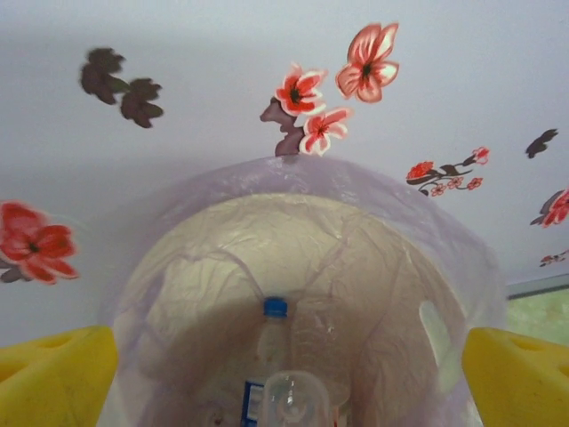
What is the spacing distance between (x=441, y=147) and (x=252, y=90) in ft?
0.749

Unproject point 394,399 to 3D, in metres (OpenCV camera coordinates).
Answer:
(0.111, 0.188, 0.350)

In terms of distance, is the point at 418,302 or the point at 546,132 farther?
the point at 546,132

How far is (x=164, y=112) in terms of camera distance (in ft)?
0.935

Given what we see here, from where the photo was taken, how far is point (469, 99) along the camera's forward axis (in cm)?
35.4

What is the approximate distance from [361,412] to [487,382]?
38.5 cm

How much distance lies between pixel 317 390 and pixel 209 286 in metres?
0.164

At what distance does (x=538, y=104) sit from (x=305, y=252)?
1.001 ft

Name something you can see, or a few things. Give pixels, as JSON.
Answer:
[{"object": "blue-capped clear bottle", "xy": [274, 347]}]

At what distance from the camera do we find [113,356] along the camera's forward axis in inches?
3.62

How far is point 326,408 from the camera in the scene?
0.839 ft

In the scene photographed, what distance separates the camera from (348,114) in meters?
0.331

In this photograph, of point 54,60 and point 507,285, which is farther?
point 507,285

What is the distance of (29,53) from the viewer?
23.4cm

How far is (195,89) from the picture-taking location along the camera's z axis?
278 millimetres

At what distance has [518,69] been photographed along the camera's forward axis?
344mm

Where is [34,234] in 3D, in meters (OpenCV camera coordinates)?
(-0.242, 0.020, 0.334)

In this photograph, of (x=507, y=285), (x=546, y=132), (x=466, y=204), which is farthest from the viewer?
(x=507, y=285)
